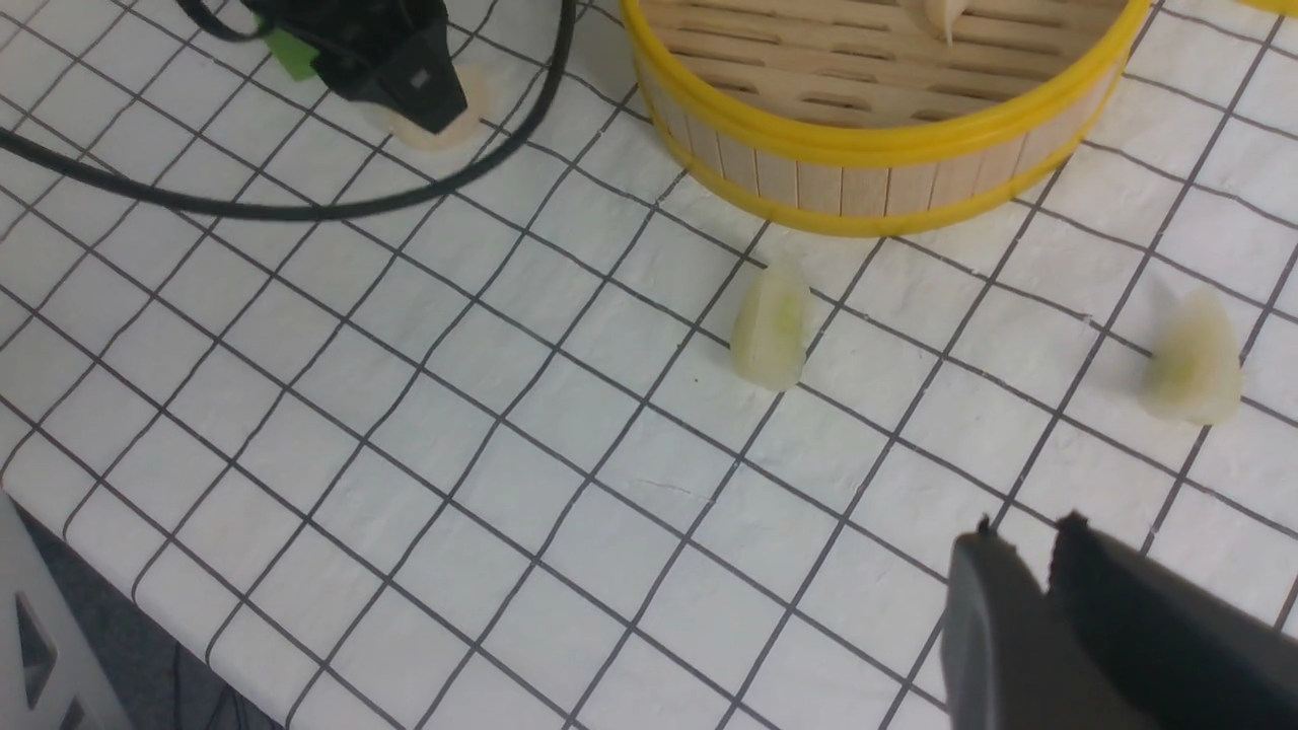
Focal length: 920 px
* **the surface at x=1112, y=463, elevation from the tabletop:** 0 mm
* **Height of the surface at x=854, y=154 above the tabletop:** 60 mm
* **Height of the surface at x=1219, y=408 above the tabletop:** 18 mm
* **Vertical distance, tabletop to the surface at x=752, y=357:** 24 mm
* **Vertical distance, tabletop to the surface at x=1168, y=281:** 0 mm
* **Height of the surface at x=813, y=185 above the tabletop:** 34 mm
